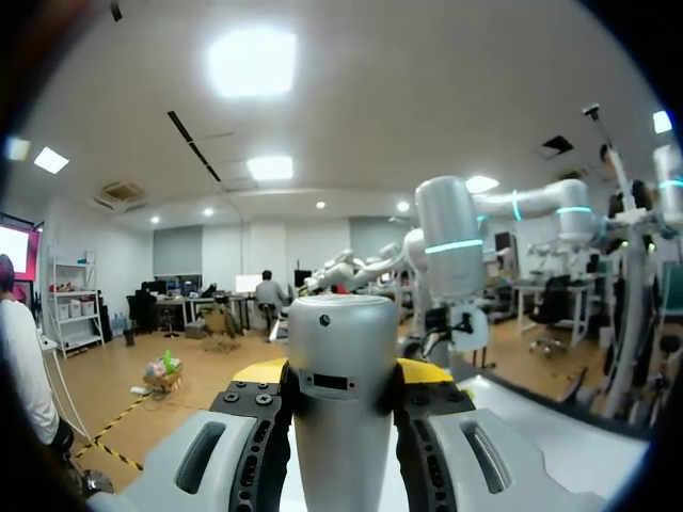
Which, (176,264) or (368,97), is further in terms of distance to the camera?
(176,264)

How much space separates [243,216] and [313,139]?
2.89m

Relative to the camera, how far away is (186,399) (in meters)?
1.43

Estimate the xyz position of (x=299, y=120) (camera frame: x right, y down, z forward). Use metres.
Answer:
(-0.480, -1.456, 1.911)

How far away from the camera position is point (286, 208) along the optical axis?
4.38m

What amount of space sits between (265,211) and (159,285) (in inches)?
121.91

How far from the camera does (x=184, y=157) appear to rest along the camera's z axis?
6.627 feet

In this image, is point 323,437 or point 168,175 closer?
point 323,437

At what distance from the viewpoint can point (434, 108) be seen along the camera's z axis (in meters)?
1.73

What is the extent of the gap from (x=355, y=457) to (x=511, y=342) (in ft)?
10.97

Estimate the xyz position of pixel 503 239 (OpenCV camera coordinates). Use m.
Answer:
(4.094, -0.650, 4.891)

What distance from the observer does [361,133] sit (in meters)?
2.26

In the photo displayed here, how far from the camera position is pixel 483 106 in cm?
153.1

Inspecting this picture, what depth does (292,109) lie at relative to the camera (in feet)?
5.64

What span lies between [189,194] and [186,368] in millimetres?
2779

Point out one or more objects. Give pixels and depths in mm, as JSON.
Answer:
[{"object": "silver cylinder", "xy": [344, 341], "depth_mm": 77}]

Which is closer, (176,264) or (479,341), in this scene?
(479,341)

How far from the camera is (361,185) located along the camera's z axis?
376.2 centimetres
